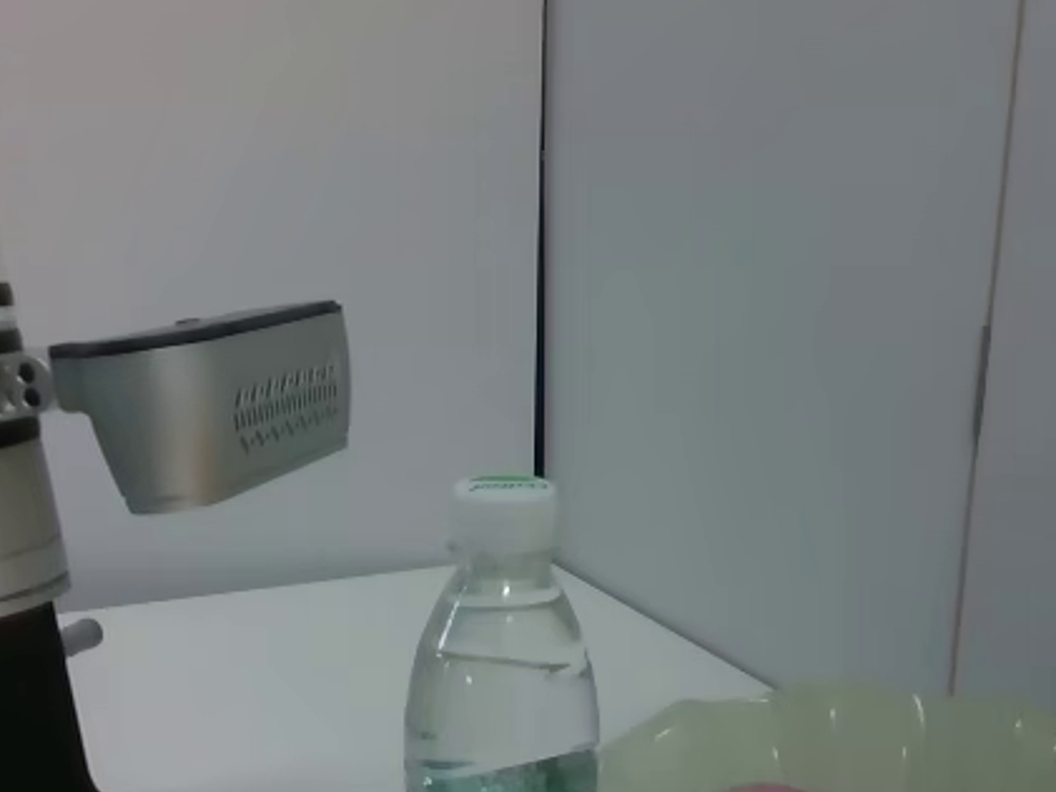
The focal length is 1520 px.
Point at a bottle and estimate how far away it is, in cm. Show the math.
Location: (500, 723)
Edges: (407, 767), (595, 768)
Apparent size = √((595 − 407)² + (768 − 767)²) = 188 px
Actual size ≈ 5.7 cm
Depth = focal length × actual size / apparent size = 1520 × 5.7 / 188 = 46.1 cm
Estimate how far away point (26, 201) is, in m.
0.84
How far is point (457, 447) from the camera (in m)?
0.98
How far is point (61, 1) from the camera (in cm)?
81.3
